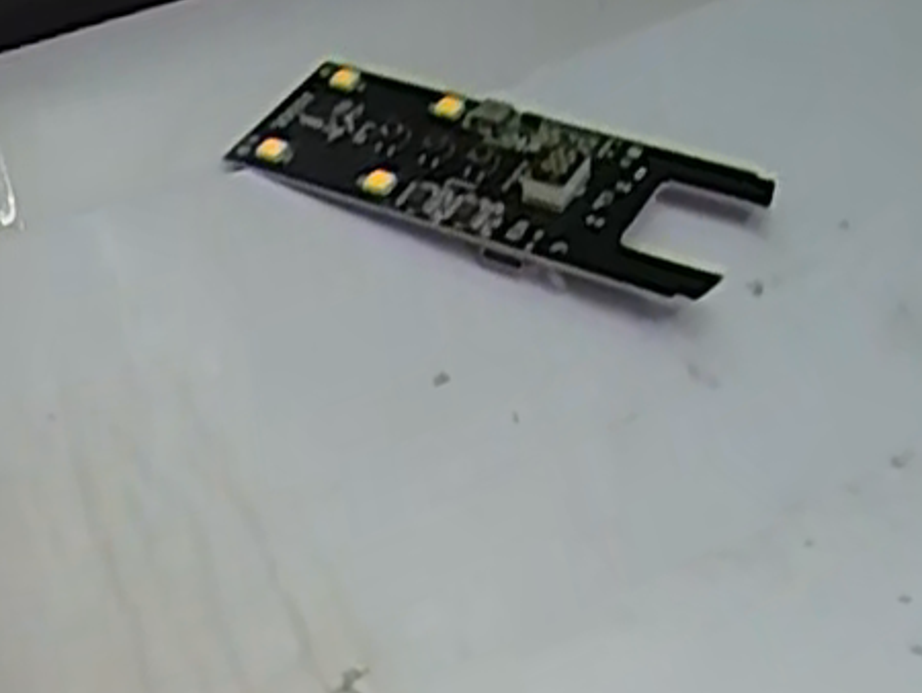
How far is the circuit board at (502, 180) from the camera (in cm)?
28.0
